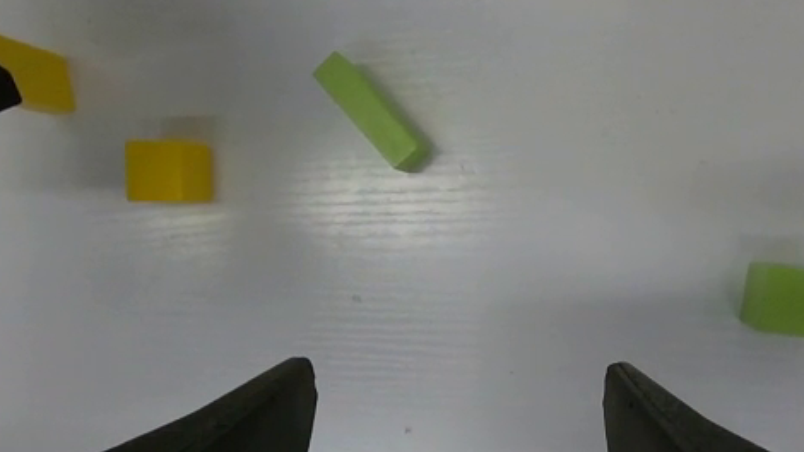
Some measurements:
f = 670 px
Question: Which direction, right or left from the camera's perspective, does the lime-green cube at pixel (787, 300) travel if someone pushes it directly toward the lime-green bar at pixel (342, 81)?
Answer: left

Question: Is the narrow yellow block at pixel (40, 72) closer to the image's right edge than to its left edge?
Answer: no

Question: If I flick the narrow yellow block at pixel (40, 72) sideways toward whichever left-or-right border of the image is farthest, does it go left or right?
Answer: right

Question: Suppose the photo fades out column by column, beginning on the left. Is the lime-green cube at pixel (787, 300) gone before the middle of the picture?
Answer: no

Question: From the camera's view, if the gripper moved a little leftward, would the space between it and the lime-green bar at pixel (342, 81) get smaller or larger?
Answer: smaller

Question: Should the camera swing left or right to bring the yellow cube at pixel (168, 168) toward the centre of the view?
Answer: left

